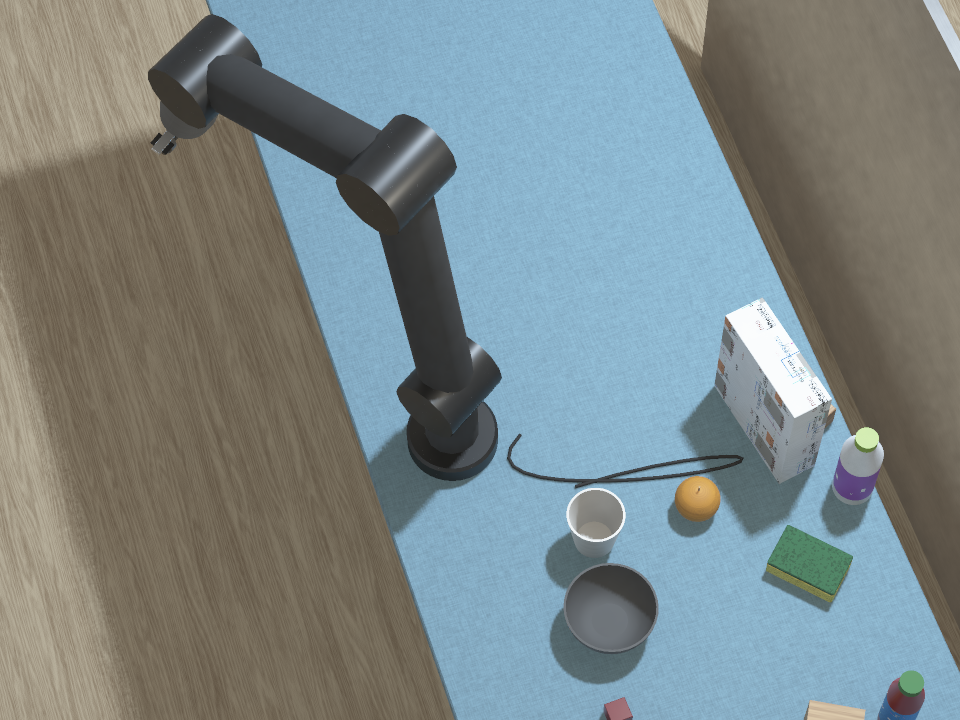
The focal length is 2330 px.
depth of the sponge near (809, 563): Somewhere near 3.04m.
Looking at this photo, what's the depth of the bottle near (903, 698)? Its depth is about 2.86m.
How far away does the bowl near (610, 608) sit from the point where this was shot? That's 3.05m.
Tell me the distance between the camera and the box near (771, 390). I'd say 2.99m.
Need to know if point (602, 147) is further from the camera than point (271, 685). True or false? false
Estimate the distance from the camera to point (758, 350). I'd estimate 3.00m.
